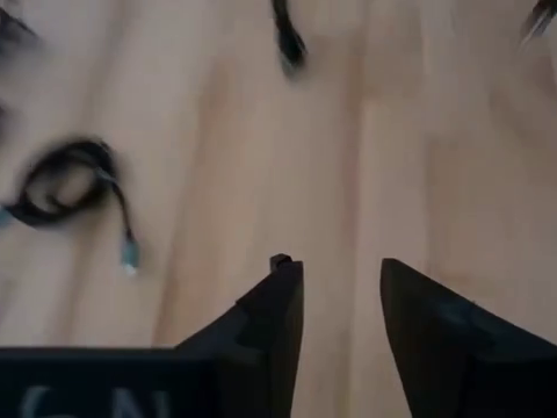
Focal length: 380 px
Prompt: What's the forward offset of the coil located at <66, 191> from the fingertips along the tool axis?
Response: 22.5 cm.

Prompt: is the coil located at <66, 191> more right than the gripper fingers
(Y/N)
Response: N.

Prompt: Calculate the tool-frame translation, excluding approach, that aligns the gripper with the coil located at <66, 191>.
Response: 23.2 cm left; 4.0 cm down.

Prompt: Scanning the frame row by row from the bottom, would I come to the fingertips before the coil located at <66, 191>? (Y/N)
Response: Y.

